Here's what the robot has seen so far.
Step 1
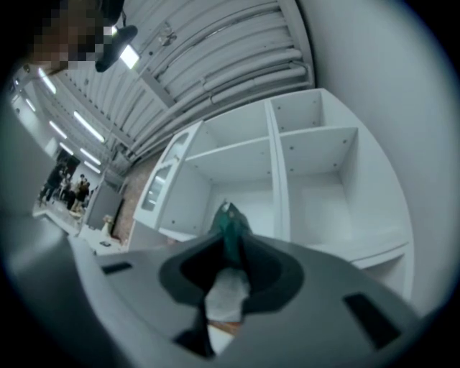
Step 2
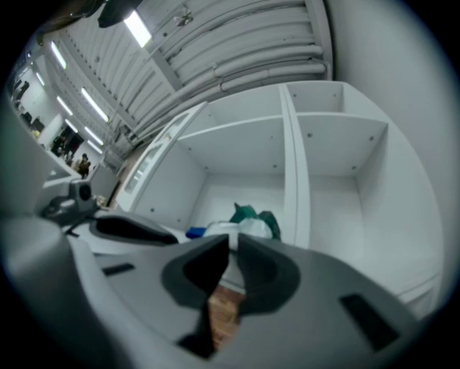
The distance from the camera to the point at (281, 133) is 9.9 inches.
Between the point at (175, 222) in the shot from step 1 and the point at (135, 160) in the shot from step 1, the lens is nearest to the point at (175, 222) in the shot from step 1.
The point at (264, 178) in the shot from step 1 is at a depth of 19.8 inches.
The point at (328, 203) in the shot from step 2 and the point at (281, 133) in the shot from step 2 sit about 10.9 inches from each other.
